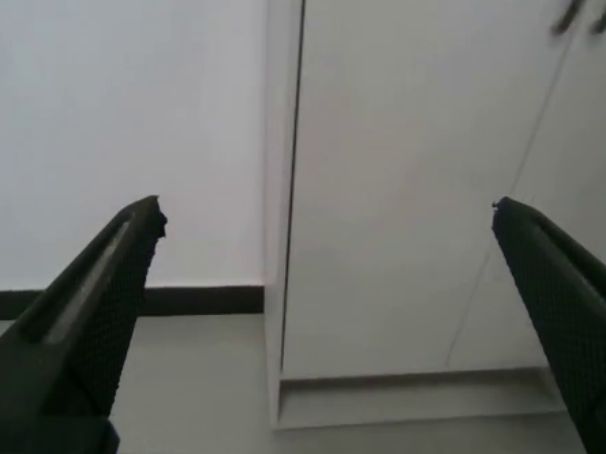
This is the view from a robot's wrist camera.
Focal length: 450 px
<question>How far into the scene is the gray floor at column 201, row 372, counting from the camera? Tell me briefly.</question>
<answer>Maybe 66.9 cm.</answer>
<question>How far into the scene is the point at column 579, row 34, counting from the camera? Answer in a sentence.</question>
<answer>It's roughly 34.4 cm from the lens.</answer>
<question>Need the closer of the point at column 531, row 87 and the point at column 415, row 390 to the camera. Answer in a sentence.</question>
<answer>The point at column 531, row 87 is closer to the camera.</answer>
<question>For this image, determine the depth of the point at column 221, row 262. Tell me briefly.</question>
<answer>Around 70.5 cm.</answer>
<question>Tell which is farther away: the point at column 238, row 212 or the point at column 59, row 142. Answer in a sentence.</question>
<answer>The point at column 238, row 212 is the farther one.</answer>
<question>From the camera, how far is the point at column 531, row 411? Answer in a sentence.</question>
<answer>The depth is 68.1 cm.</answer>
